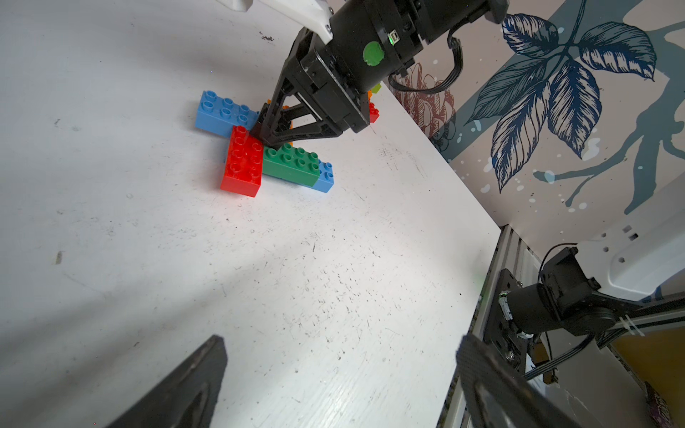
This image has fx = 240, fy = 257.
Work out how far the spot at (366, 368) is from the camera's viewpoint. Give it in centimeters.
I'd say 22.9 cm.

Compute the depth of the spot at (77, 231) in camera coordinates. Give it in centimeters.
16.5 cm.

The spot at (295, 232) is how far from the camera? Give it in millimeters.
The camera is 264 mm from the spot at (295, 232).

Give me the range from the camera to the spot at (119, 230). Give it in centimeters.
It's about 17.8 cm away.

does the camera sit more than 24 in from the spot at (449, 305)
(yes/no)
No.

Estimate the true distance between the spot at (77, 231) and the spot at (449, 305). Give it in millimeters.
Somewhere around 397 mm.

